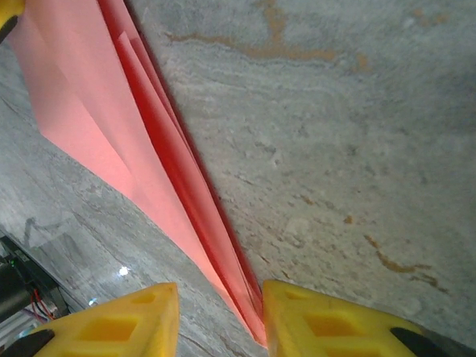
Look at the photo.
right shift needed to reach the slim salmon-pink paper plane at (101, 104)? no
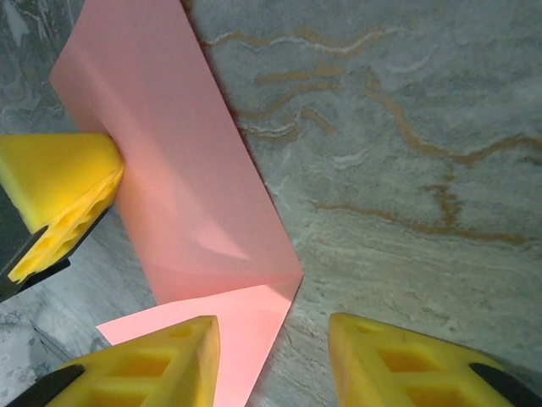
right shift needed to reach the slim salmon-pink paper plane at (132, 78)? no
